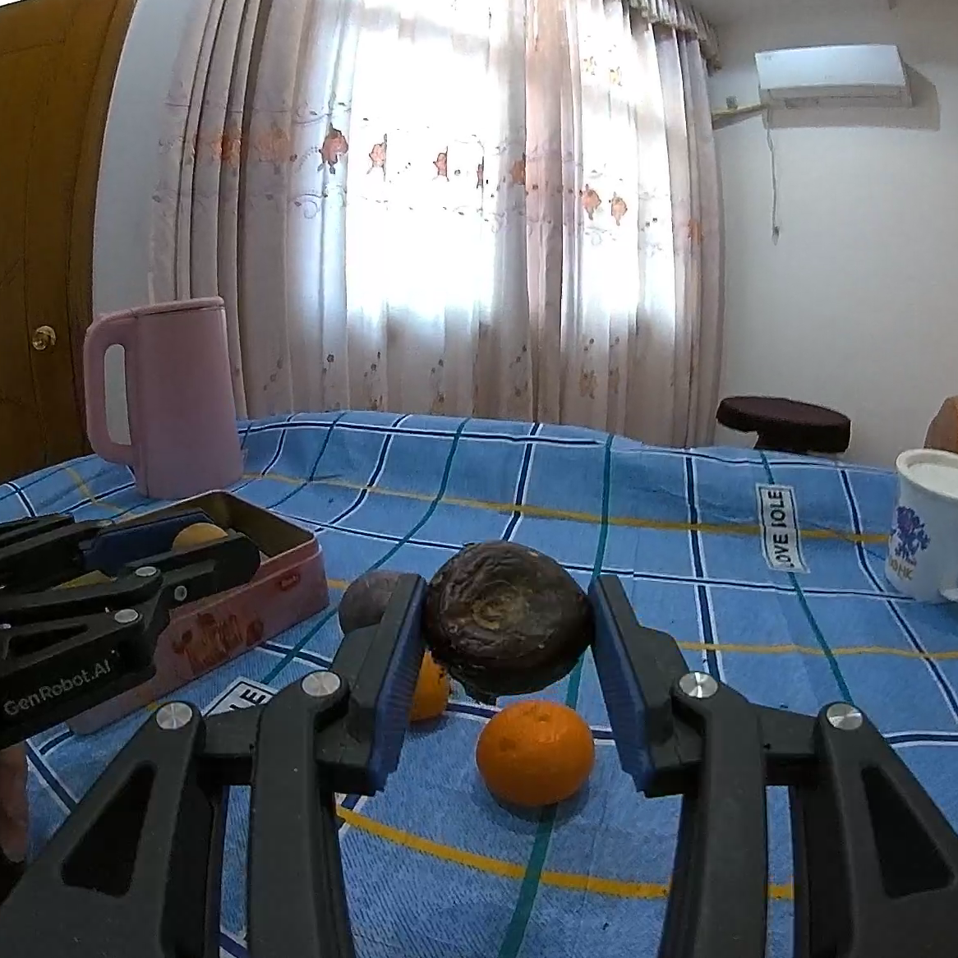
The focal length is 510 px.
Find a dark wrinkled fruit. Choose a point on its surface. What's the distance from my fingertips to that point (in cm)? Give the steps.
Where the fingertips would meet: pixel (508, 596), depth ≈ 12.9 cm
Dark wrinkled fruit: pixel (507, 631), depth ≈ 10.2 cm
Forward = object depth - fingertip depth = 10.2 - 12.9 = -2.7 cm
Right of the fingertips ≈ 0.0 cm
Down from the fingertips ≈ 0.0 cm
Straight-line distance = √(forward² + right² + down²) = √((-2.7)² + 0.0² + 0.0²) = 2.7 cm
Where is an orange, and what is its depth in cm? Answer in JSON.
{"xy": [536, 751], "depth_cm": 16.4}
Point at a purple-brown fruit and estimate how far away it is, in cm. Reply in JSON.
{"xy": [367, 602], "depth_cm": 24.4}
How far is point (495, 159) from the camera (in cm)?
137.2
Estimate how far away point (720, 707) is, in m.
0.068
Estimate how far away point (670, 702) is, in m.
0.071
